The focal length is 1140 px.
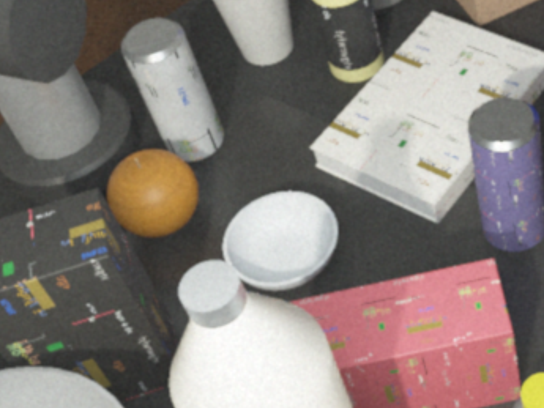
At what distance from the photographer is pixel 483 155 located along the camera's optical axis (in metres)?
0.82

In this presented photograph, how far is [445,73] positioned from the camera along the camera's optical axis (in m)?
1.01

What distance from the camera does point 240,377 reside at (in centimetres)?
58.3

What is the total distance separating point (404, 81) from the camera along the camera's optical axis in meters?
1.02

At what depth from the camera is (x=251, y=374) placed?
583mm

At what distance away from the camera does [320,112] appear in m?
1.06

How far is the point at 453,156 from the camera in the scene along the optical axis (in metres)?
0.95

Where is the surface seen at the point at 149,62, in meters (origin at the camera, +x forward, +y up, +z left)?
(0.951, 0.116, 0.099)

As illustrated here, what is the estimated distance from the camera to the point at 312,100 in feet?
3.51

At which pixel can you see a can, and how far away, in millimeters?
(172,89), 976 millimeters
